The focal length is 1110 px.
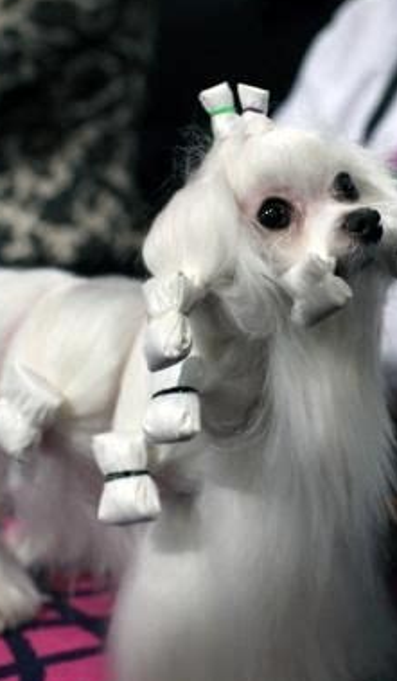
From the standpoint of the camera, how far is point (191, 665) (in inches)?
29.2

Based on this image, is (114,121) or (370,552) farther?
(114,121)

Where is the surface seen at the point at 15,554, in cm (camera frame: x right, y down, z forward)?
(-17, 20, 104)

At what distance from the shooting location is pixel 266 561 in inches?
28.0

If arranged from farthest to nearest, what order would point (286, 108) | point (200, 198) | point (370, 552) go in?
point (286, 108)
point (370, 552)
point (200, 198)

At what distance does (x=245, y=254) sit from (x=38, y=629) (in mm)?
443

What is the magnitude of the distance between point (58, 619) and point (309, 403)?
39cm

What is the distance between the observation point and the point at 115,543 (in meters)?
0.89

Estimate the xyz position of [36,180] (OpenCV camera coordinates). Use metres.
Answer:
(-0.21, -0.21, 1.46)

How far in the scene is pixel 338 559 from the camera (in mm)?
741

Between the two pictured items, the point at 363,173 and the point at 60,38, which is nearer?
the point at 363,173

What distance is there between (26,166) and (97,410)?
0.75 m

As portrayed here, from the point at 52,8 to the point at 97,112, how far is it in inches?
6.1

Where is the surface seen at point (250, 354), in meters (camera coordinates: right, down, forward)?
(0.03, 0.01, 0.68)

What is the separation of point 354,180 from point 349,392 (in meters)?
0.13

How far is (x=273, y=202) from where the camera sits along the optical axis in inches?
25.7

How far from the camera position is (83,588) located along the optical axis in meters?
1.01

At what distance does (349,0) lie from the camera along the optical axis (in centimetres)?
145

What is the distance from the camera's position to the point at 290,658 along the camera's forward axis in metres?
0.75

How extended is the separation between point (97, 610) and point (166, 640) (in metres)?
0.24

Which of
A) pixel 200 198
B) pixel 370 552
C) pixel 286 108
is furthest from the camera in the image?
pixel 286 108

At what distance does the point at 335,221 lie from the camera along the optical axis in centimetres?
64

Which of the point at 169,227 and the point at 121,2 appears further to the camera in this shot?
the point at 121,2
